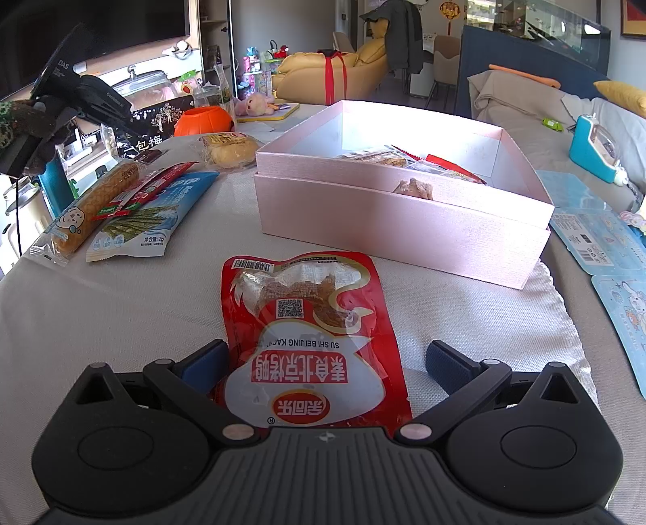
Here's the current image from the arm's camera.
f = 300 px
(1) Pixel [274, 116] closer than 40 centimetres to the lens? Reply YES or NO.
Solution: NO
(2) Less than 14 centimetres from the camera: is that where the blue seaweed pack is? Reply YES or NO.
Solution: NO
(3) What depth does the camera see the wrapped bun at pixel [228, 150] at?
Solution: Estimated at 30.8 centimetres.
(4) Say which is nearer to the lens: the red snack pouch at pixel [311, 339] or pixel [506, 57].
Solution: The red snack pouch at pixel [311, 339] is closer.
